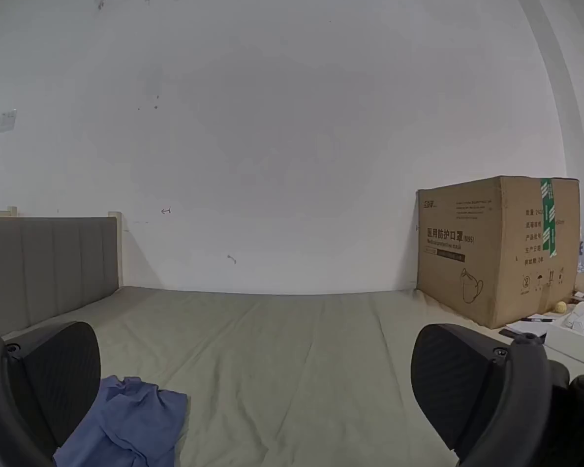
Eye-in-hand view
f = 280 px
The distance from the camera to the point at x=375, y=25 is 79.4 cm.
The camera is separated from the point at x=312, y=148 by 86.4 cm.
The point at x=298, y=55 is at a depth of 81.5 cm.
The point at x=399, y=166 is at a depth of 87.3 cm.
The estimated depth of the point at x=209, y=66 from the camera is 81.7 cm.
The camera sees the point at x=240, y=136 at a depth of 85.6 cm.
